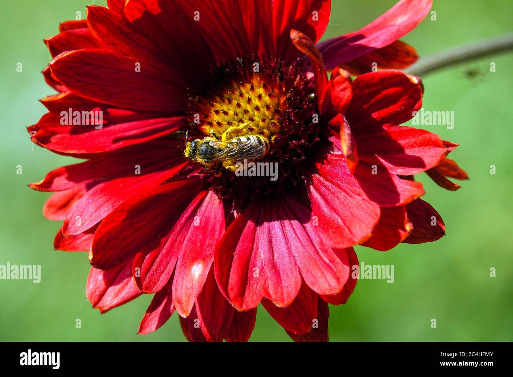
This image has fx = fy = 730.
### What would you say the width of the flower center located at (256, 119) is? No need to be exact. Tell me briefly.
About 17 millimetres across.

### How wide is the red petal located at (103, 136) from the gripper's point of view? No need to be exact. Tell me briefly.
Somewhere near 6 millimetres.

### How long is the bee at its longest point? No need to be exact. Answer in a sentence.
I'd guess 11 millimetres.

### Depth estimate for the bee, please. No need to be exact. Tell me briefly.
About 91 millimetres from the camera.

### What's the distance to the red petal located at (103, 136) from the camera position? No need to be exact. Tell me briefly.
Approximately 96 millimetres.

